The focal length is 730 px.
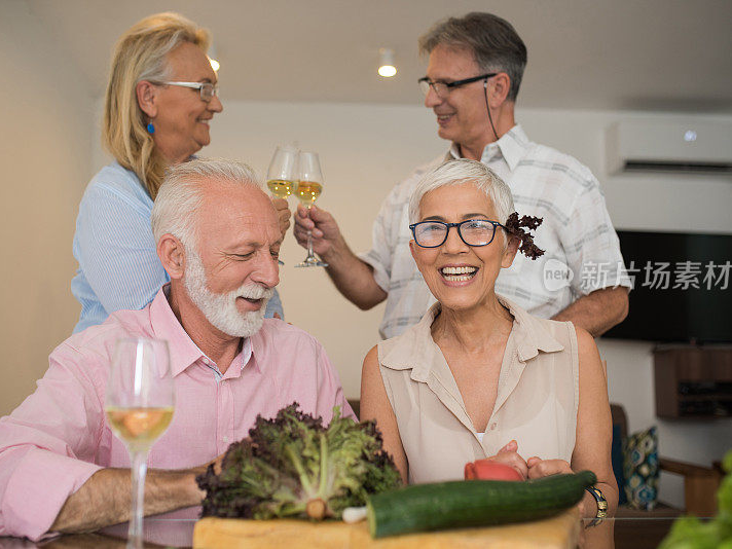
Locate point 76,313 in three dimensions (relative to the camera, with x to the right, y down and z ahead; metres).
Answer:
(-2.04, 0.27, 5.12)

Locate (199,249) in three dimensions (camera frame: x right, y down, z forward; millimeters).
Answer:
(-405, -61, 1768)

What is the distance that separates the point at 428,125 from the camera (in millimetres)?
5821

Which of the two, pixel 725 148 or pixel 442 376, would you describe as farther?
pixel 725 148

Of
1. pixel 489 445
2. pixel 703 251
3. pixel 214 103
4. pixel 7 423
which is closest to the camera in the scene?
pixel 7 423

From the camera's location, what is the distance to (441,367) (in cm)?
188

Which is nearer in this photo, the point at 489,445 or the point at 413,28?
the point at 489,445

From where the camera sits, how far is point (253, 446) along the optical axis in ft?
3.51

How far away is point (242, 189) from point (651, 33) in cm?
376

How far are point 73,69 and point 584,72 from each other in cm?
358

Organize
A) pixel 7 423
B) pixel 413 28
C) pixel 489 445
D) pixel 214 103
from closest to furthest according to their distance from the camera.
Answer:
pixel 7 423 < pixel 489 445 < pixel 214 103 < pixel 413 28

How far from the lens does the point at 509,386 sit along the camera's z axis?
1813 millimetres

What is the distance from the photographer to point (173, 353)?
1.75 m

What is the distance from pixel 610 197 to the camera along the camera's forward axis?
592cm

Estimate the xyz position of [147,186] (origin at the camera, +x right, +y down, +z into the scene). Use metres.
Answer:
(-0.69, -0.28, 2.28)

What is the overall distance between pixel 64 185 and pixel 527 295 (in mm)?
3463

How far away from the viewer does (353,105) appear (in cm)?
578

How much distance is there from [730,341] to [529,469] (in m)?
4.99

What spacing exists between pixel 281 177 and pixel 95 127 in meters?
3.85

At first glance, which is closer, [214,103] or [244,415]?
[244,415]

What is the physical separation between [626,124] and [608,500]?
15.2ft

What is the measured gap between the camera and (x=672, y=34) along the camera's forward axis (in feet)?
15.2

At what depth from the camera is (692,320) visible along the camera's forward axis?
5674 mm
